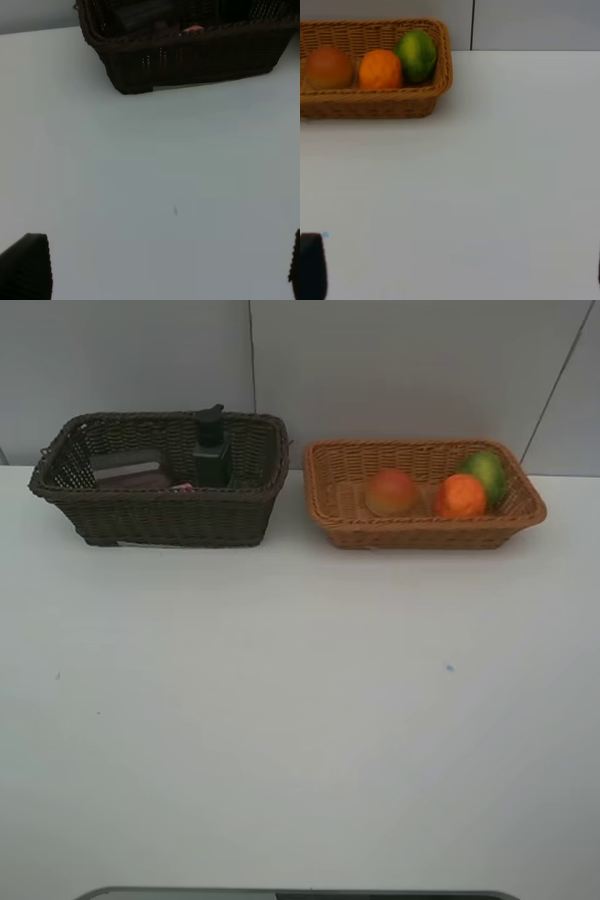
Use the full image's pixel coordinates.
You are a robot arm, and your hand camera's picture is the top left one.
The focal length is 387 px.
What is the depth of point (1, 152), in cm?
48.9
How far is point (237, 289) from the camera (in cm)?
37.5
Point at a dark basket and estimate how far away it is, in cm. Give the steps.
Pixel: (195, 54)
Edges: (88, 44), (288, 44)
Apparent size = 288 - 88 = 200 px
Physical size ≈ 26.5 cm
Distance = focal length × physical size / apparent size = 387 × 26.5 / 200 = 51.3 cm
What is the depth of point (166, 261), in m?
0.394
